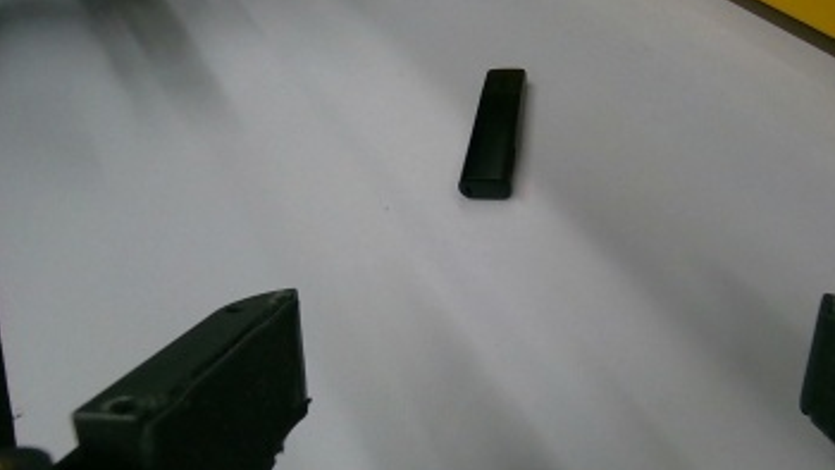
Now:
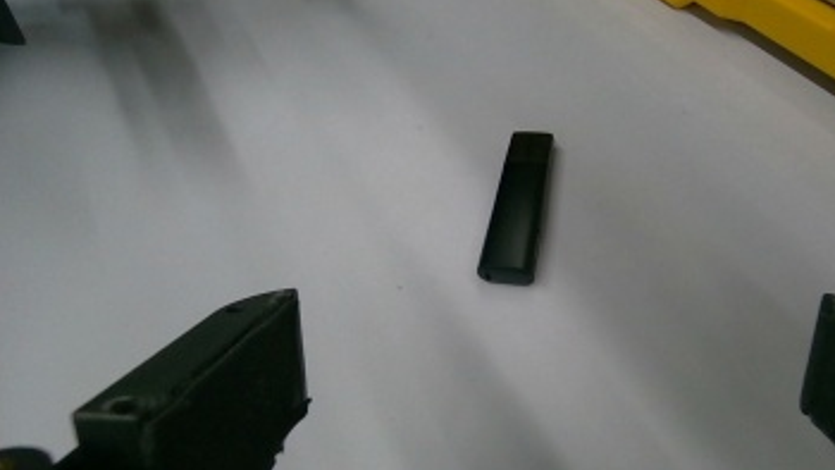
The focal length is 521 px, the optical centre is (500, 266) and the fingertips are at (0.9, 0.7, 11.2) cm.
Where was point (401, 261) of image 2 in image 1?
[387, 186]
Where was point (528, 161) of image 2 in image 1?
[503, 92]
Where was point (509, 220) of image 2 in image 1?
[486, 141]
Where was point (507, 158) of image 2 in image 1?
[483, 92]
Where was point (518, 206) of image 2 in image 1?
[495, 127]
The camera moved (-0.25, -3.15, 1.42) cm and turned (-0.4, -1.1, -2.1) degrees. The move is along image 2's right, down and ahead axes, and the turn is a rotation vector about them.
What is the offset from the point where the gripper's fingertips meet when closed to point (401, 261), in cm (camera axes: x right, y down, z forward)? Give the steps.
Same point in image 1: (387, 186)
Lens distortion: small
Corrected for the turn = (387, 186) rotated by (0.4, 1.1, 2.1) degrees = (400, 179)
Shift in y = 179 − 261 = -82 px
Pixels from centre = 179 − 266 = -87 px
Depth = (focal length × move down − pixels from centre × move ahead) ÷ shift = (521 × (-3.15) − (-87) × 1.42) ÷ (-82) = (-1641.15 − (-123.54)) ÷ (-82) = -1517.61 ÷ (-82) = 18.5 cm
Right of the camera = (x − centre x) × depth ÷ focal length = (401 − 500) × 18.5 ÷ 521 = -3.5 cm
Down from the camera = (y − centre y) × depth ÷ focal length = (261 − 266) × 18.5 ÷ 521 = -0.2 cm
From the fingertips = (right, down, depth) − fingertips = (-3.5, -0.2, 18.5) − (0.9, 0.7, 11.2) = (-4.4, -0.9, 7.3) cm
Would the fingertips close on that exact spot? no
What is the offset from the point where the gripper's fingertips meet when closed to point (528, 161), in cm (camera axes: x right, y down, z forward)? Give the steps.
Same point in image 1: (503, 92)
Lens distortion: small
Corrected for the turn = (503, 92) rotated by (0.4, 1.1, 2.1) degrees = (519, 88)
Shift in y = 88 − 161 = -73 px
Pixels from centre = 88 − 266 = -178 px
Depth = (focal length × move down − pixels from centre × move ahead) ÷ shift = (521 × (-3.15) − (-178) × 1.42) ÷ (-73) = (-1641.15 − (-252.76)) ÷ (-73) = -1388.39 ÷ (-73) = 19.0 cm
Right of the camera = (x − centre x) × depth ÷ focal length = (528 − 500) × 19.0 ÷ 521 = 1.0 cm
Down from the camera = (y − centre y) × depth ÷ focal length = (161 − 266) × 19.0 ÷ 521 = -3.8 cm
From the fingertips = (right, down, depth) − fingertips = (1.0, -3.8, 19.0) − (0.9, 0.7, 11.2) = (0.1, -4.5, 7.8) cm
Would the fingertips close on that exact spot? no
